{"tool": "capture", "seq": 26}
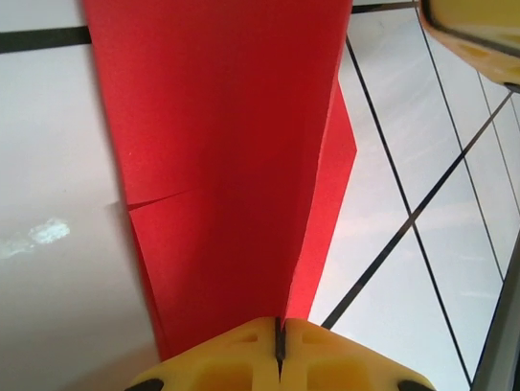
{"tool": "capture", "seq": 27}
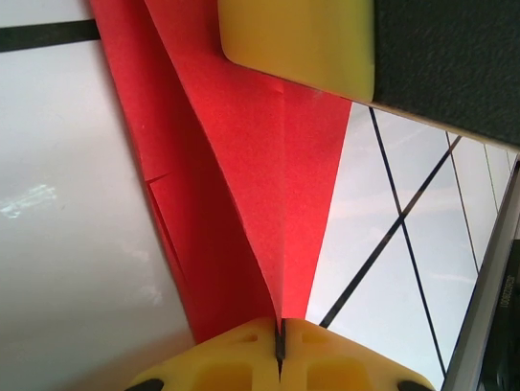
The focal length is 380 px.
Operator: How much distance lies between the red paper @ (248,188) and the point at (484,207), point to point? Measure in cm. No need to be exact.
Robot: about 28 cm
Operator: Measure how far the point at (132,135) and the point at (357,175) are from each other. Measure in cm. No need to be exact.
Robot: about 10 cm
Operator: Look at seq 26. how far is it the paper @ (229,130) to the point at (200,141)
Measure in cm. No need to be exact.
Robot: about 1 cm
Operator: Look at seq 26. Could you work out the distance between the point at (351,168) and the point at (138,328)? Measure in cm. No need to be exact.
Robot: about 10 cm
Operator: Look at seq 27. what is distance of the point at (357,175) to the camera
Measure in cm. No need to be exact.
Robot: about 15 cm
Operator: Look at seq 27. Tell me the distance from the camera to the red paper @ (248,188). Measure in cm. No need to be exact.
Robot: about 10 cm
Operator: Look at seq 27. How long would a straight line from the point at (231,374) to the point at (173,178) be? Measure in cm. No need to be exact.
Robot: about 4 cm
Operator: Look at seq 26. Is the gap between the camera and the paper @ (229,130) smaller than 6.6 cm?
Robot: no
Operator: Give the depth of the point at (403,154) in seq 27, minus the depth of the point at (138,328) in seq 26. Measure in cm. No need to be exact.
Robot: 11 cm
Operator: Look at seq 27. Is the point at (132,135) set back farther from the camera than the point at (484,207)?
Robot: no
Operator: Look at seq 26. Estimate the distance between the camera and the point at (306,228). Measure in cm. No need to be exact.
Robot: about 12 cm
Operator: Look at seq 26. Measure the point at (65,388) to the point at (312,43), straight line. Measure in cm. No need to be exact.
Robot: about 11 cm
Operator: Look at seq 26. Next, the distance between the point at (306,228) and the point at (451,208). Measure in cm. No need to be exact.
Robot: about 13 cm
